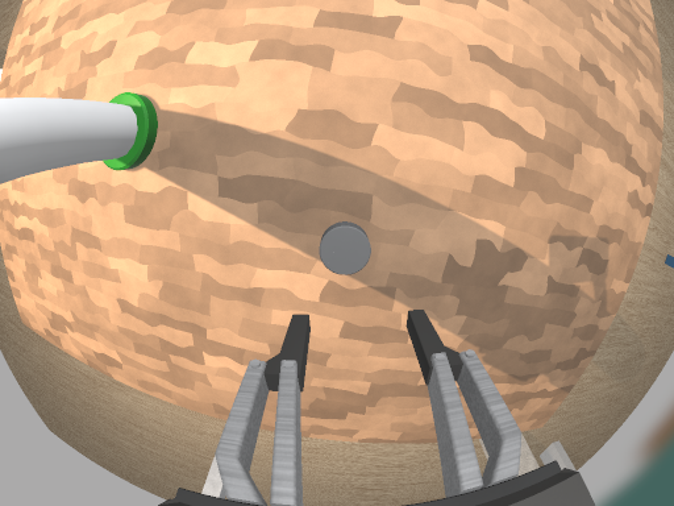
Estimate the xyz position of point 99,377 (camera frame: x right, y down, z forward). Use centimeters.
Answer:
(-177.4, 92.9, 136.9)

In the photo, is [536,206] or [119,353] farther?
[119,353]

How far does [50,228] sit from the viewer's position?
0.274m

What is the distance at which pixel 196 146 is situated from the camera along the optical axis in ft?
0.803

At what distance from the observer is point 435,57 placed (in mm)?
212

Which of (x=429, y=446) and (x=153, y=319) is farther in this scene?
(x=429, y=446)

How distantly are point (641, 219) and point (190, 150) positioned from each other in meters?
0.664

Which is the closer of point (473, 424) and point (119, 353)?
point (119, 353)

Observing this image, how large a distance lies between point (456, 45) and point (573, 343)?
0.475 metres

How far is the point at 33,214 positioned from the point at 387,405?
673 mm

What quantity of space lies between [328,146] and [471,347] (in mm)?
302

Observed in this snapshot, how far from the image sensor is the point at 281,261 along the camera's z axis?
28.5cm

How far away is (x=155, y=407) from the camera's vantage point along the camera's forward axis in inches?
55.56

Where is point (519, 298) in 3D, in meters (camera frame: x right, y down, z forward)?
(0.234, 0.058, 0.298)

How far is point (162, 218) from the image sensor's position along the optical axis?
10.62 inches

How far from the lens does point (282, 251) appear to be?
28.1cm

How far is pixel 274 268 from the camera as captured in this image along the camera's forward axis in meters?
0.288
